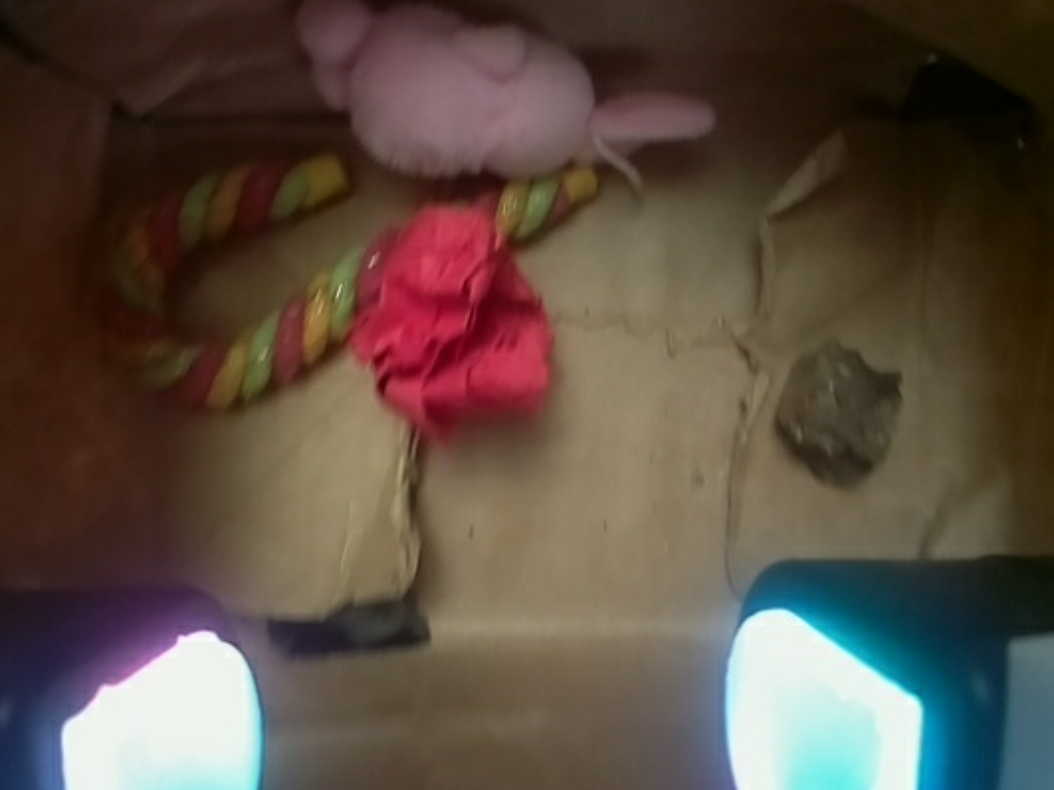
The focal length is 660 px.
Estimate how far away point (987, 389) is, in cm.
18.3
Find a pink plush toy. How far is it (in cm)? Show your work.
Location: (444, 96)
Edges: (480, 172), (514, 29)
Size in the image = √((514 − 480)² + (172 − 29)²) = 147 px
Actual size ≈ 3.5 cm
Depth = focal length × actual size ÷ size in the image = 660 × 3.5 ÷ 147 = 15.7 cm
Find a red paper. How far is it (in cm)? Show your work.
Location: (452, 337)
Edges: (398, 241), (497, 413)
Size in the image = √((497 − 398)² + (413 − 241)²) = 198 px
Actual size ≈ 4.8 cm
Depth = focal length × actual size ÷ size in the image = 660 × 4.8 ÷ 198 = 16.0 cm
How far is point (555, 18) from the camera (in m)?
0.179
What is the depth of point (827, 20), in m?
0.173
